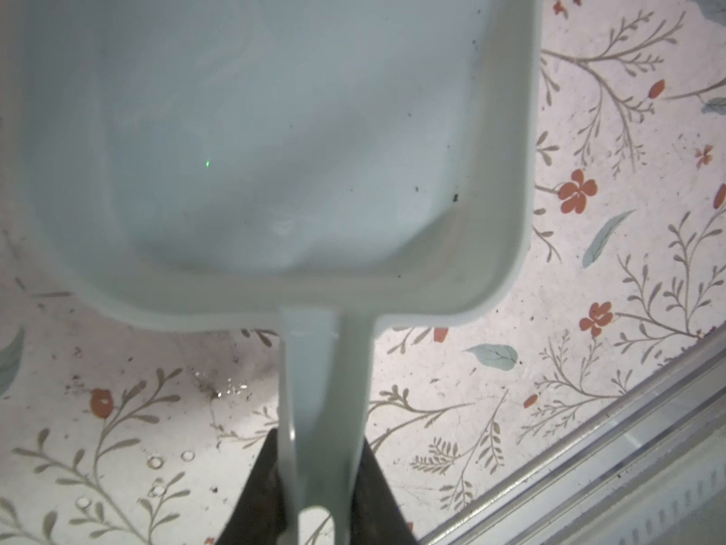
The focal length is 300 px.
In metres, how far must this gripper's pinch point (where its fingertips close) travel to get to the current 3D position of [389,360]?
0.051

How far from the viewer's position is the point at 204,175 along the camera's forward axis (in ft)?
0.285

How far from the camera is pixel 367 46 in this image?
9.6cm

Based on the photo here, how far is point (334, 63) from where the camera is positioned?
0.094 metres

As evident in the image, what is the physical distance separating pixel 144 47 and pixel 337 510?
0.124m

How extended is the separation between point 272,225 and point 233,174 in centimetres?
1.9

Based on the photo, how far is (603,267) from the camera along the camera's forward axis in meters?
0.163

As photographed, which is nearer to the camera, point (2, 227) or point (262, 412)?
point (2, 227)

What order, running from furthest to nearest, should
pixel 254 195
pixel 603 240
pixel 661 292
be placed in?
1. pixel 661 292
2. pixel 603 240
3. pixel 254 195

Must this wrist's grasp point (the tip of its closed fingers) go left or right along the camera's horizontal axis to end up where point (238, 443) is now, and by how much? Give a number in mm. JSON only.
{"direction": "left", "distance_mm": 34}

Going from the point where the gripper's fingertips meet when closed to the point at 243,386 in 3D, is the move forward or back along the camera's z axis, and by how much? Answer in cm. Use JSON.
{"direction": "forward", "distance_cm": 1.9}

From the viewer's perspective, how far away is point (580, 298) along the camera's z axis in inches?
6.44

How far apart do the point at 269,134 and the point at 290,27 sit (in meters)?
0.029

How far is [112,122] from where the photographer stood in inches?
2.98

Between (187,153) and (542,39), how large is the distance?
0.425 ft

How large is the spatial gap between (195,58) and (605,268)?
7.40 inches

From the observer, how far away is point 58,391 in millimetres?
88

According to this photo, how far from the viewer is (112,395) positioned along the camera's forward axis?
9.5 centimetres

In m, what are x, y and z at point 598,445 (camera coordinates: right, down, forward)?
(0.133, 0.093, 0.201)

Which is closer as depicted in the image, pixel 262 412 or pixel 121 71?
pixel 121 71

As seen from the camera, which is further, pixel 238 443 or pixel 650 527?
pixel 650 527

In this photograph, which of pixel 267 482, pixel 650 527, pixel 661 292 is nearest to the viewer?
pixel 267 482

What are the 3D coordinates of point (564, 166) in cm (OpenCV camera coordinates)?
(8.0, -4.0, 14.0)

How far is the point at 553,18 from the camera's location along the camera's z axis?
121 mm

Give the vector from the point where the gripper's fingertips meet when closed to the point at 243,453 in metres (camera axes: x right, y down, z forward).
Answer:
(-0.033, 0.019, 0.027)

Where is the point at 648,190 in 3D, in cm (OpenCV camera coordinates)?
(12.5, -3.4, 16.0)

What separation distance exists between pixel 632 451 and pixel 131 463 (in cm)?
27.2
